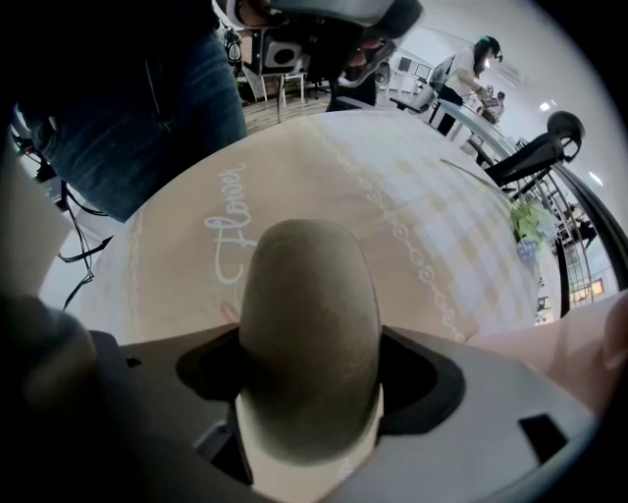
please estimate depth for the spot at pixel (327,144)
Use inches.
~7.8 in
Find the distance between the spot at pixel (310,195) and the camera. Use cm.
~16.0 cm
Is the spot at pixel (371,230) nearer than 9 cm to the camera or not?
Nope
